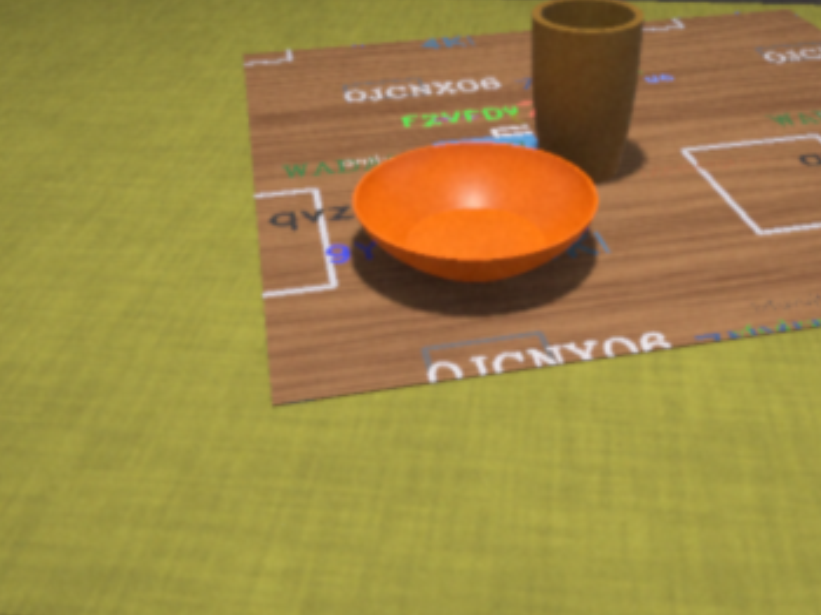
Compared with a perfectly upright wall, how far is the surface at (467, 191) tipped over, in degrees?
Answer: 50
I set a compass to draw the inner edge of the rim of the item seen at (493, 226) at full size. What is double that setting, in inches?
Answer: 4.4
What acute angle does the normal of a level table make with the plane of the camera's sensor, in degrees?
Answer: 35
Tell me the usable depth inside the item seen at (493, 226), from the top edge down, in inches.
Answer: 1.0
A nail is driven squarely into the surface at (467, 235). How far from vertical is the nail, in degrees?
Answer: 0
